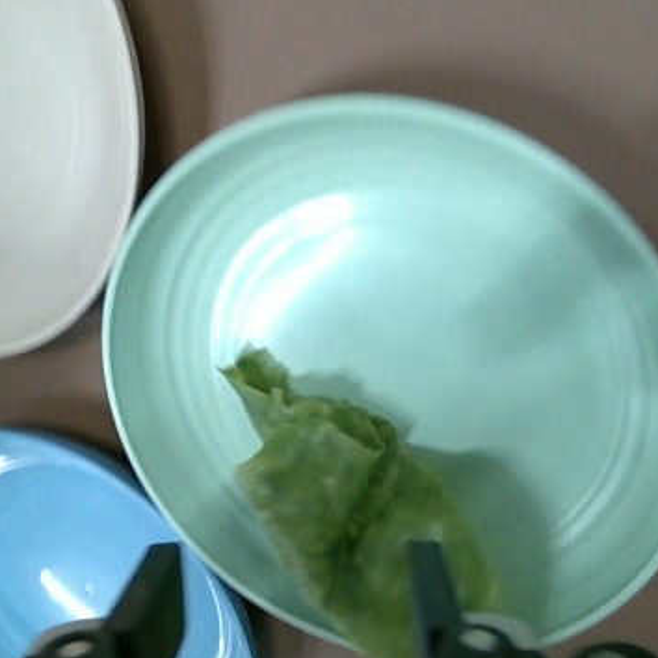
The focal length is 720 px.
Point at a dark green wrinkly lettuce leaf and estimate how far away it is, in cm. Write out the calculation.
Position in the image: (341, 495)
Edge pixels: (285, 564), (409, 450)
Span in the image = sqrt((409 - 285)**2 + (564 - 450)**2) = 168 px
Physical span ~ 5.7 cm
Distance = focal length * physical span / span in the image = 720 * 5.7 / 168 = 24.4 cm
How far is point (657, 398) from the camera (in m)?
0.21
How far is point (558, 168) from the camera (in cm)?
18.7
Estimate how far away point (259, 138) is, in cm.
20.4
